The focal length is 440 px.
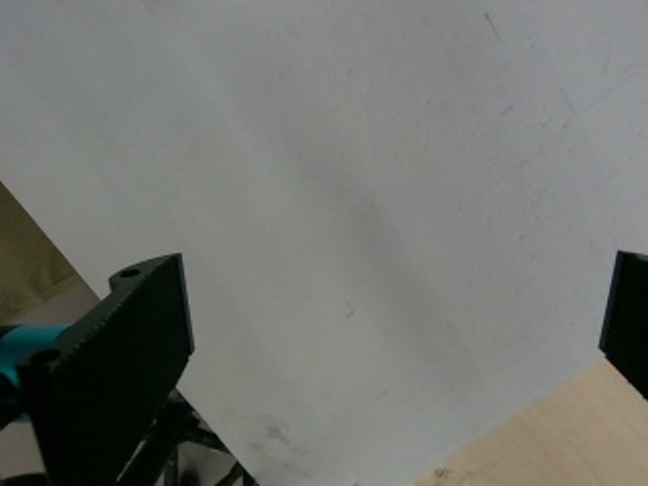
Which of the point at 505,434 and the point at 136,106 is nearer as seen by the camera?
the point at 136,106

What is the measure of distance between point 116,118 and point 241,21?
0.076 metres

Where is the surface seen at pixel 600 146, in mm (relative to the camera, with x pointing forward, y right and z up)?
(211, 138, 48)

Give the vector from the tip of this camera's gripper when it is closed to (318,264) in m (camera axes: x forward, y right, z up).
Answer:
(0.113, -0.017, -0.004)

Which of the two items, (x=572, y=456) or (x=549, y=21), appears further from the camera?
(x=572, y=456)

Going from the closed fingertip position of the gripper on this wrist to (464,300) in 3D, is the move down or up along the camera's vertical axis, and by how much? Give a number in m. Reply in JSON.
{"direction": "down", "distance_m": 0.024}

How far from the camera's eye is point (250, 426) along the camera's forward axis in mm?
240

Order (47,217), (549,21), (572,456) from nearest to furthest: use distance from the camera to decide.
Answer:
(549,21)
(47,217)
(572,456)

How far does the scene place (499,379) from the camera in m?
0.232

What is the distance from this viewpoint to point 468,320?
0.227 metres

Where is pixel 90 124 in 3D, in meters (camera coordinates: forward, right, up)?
(0.216, -0.112, 0.057)

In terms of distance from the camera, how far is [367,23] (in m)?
0.205

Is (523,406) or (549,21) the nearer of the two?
(549,21)

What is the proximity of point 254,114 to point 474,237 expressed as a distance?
4.93 inches

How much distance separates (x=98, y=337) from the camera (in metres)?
0.070

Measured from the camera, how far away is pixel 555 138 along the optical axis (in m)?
0.211

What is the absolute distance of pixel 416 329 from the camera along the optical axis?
229mm

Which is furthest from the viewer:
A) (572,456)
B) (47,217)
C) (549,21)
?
(572,456)

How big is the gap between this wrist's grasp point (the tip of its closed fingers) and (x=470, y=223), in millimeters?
124

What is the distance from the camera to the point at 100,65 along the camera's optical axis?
211mm

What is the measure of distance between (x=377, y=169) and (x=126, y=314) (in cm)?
15.9

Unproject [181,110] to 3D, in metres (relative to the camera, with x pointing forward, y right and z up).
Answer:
(0.214, -0.068, 0.063)

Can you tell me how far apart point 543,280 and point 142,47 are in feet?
0.748

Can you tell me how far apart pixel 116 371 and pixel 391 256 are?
16.4 centimetres

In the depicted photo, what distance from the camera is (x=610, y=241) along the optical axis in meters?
0.219

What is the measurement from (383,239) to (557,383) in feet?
0.409

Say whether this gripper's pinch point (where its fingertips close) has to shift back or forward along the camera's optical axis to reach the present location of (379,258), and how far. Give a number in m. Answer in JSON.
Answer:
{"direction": "forward", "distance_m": 0.111}
